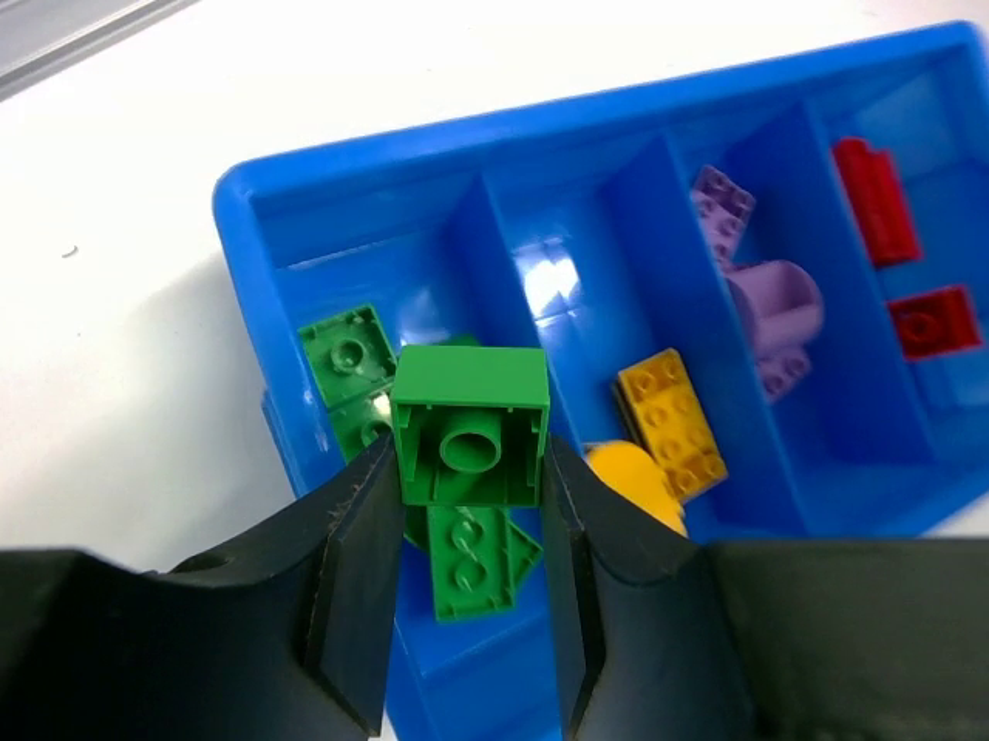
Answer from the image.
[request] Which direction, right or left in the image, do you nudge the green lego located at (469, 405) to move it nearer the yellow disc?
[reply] Right.
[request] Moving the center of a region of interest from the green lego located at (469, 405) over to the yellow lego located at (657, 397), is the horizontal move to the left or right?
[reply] Right.
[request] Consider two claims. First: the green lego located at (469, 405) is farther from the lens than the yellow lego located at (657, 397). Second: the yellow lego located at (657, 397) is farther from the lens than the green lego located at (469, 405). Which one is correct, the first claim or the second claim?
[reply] The second claim.
